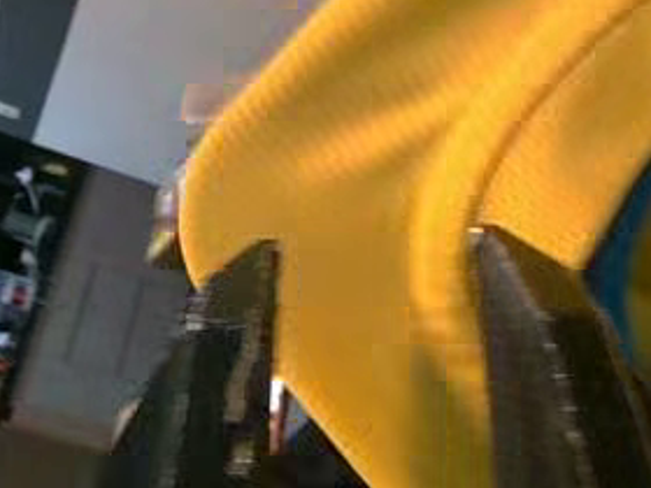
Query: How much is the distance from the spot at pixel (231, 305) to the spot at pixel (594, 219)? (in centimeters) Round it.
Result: 5 centimetres
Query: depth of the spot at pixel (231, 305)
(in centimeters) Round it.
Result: 10 centimetres
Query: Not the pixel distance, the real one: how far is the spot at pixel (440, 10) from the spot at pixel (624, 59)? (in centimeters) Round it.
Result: 2 centimetres
